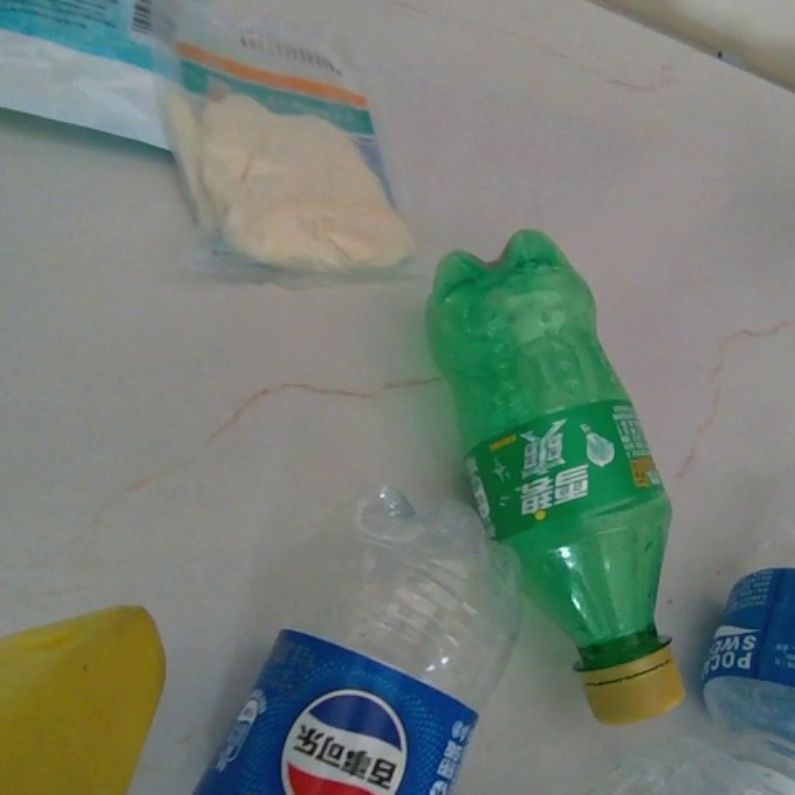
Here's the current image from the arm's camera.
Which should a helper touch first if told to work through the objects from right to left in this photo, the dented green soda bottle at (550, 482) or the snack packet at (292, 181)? The dented green soda bottle
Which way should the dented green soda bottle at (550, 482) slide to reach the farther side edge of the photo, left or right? Left
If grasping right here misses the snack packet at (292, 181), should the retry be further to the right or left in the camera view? Left
